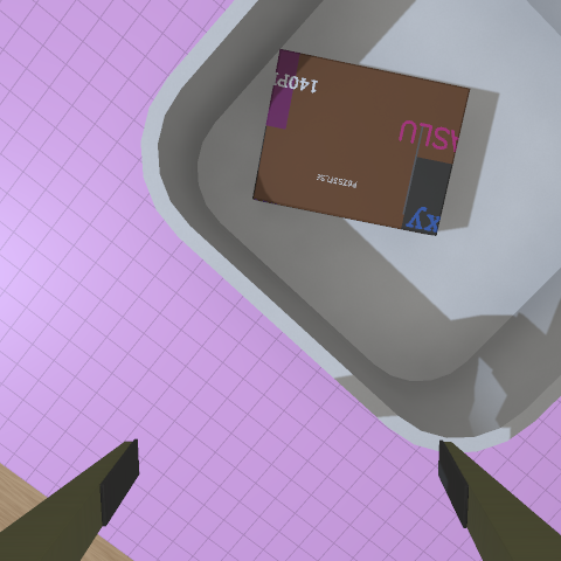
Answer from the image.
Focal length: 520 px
In the photo, the bin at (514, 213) is found to the right of the gripper.
The sideways correction needed to align the end effector with the box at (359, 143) is 1.0 inches to the right.
In gripper coordinates, the offset from the fingertips to the surface at (537, 125) is 4.2 inches to the right, 4.3 inches up and 3.7 inches forward.
Measured along the approach axis, the fingertips are short of the box by 2.6 inches.
In the photo, the surface at (117, 145) is found to the left of the gripper.
To bring the jaws onto the box vertically in the wrist view, the gripper should travel 3.9 inches up.
From the wrist cam's viewpoint, getting the tool on the bin means going up.
